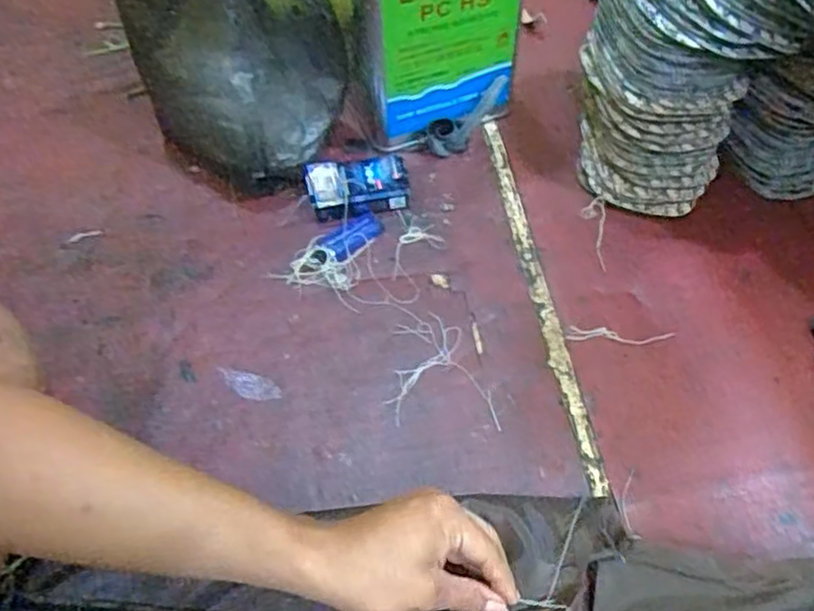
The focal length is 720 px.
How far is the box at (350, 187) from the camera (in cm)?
70.3
